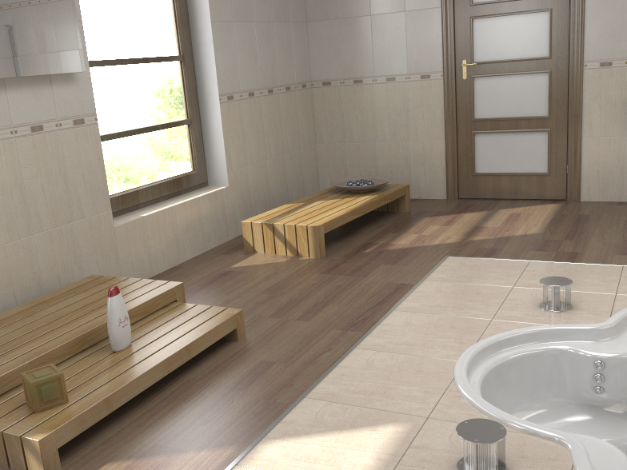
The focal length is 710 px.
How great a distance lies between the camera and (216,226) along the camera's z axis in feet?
16.9

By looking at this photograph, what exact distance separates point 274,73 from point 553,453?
4256 mm

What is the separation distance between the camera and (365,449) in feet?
7.69

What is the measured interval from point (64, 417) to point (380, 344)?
141 centimetres

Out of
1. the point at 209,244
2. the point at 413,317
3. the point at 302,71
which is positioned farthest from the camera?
the point at 302,71

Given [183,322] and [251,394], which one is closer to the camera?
[251,394]

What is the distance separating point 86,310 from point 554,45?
406 cm

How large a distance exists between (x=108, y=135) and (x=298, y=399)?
2.40 m

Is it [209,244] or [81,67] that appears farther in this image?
[209,244]

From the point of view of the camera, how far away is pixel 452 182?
608 centimetres

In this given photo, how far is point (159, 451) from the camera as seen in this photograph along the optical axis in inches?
95.3

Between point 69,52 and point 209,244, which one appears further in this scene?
point 209,244

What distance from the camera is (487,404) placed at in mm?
2542

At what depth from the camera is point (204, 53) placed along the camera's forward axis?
5.09m

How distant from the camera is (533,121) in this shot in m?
5.70

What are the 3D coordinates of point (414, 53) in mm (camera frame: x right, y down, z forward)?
(837, -1502, 5964)

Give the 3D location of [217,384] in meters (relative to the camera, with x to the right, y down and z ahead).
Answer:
(-0.40, 0.62, 2.91)

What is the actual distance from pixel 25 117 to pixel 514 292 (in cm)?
268

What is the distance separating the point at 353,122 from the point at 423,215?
123 centimetres

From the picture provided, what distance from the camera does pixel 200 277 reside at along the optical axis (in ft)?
14.5

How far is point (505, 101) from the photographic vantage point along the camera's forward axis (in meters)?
5.77

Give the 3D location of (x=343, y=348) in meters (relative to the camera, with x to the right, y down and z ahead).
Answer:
(0.13, 0.51, 3.18)

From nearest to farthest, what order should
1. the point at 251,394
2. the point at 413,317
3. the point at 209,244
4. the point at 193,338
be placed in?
the point at 251,394 → the point at 193,338 → the point at 413,317 → the point at 209,244
